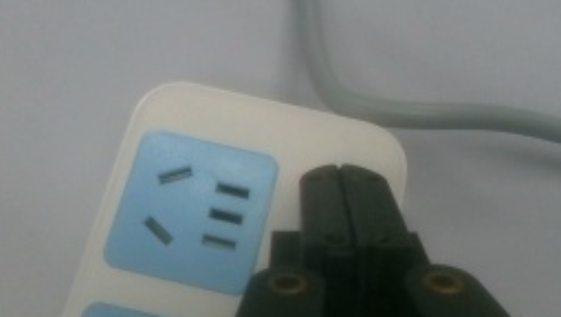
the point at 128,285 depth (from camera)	4.3 inches
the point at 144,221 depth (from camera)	4.5 inches
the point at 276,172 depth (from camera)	4.7 inches
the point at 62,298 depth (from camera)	5.4 inches
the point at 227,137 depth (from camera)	4.8 inches
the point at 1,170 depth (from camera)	5.8 inches
